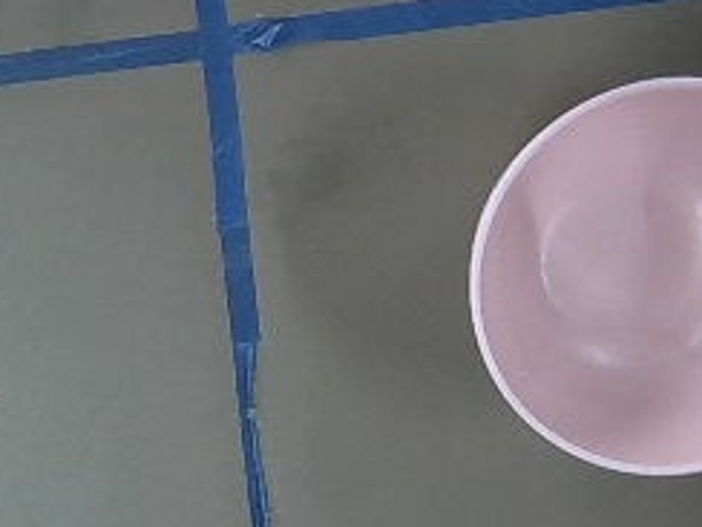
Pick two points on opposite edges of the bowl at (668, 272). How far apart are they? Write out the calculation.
True size ≈ 11.9 cm
Edges: (671, 79), (671, 473)
Size in the image = 473 − 79 = 394 px
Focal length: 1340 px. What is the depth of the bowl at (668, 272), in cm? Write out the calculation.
Distance = focal length × true size ÷ size in the image = 1340 × 11.9 ÷ 394 = 40.5 cm
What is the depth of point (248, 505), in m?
0.46
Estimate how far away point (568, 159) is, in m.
0.43
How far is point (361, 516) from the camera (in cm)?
46.5
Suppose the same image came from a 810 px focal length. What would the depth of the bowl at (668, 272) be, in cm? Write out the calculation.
Distance = focal length × true size ÷ size in the image = 810 × 11.9 ÷ 394 = 24.5 cm
